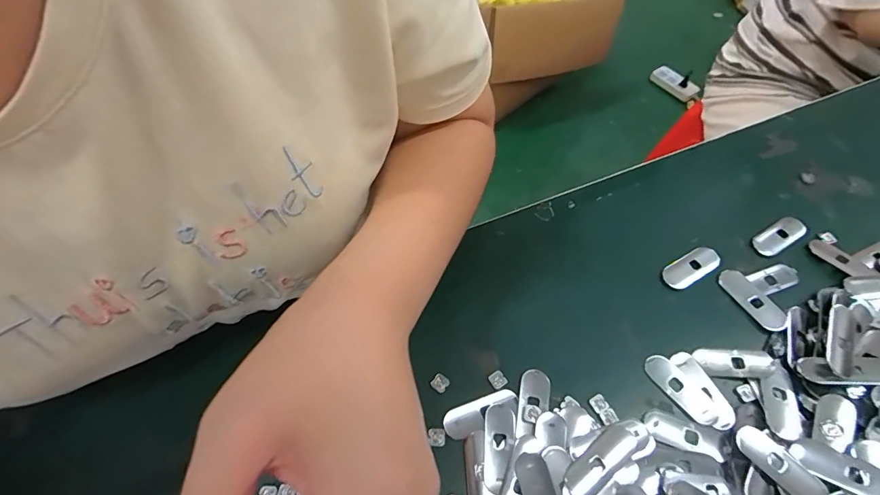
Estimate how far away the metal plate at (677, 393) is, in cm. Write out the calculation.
Endpoints: (647, 357), (714, 422)
True size ≈ 6.1 cm
Size in the image = sqrt((714 - 647)^2 + (422 - 357)^2) = 93 px
Focal length ≈ 420 px
Depth = focal length * true size / size in the image = 420 * 6.1 / 93 = 27.5 cm
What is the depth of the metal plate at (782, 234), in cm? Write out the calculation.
Endpoints: (756, 251), (801, 221)
True size ≈ 4.4 cm
Size in the image = sqrt((801 - 756)^2 + (251 - 221)^2) = 54 px
Depth = focal length * true size / size in the image = 420 * 4.4 / 54 = 34.2 cm
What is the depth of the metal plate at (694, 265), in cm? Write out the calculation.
Endpoints: (666, 284), (716, 251)
True size ≈ 4.6 cm
Size in the image = sqrt((716 - 666)^2 + (284 - 251)^2) = 60 px
Depth = focal length * true size / size in the image = 420 * 4.6 / 60 = 32.2 cm
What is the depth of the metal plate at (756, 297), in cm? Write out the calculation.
Endpoints: (722, 271), (783, 330)
True size ≈ 6.2 cm
Size in the image = sqrt((783 - 722)^2 + (330 - 271)^2) = 85 px
Depth = focal length * true size / size in the image = 420 * 6.2 / 85 = 30.6 cm
